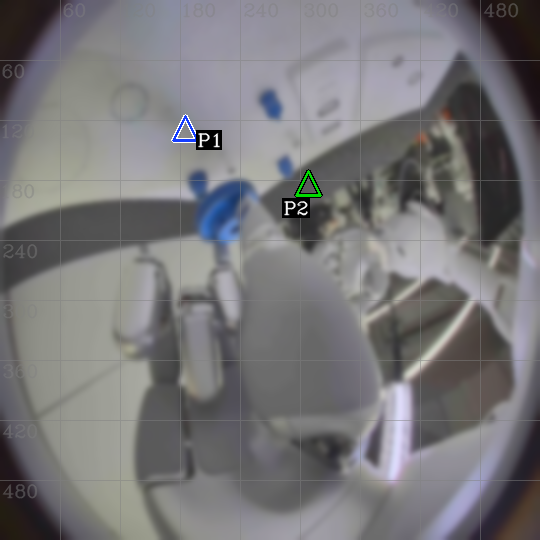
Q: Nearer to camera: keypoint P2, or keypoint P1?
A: keypoint P1
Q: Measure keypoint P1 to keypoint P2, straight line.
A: 33.2 cm
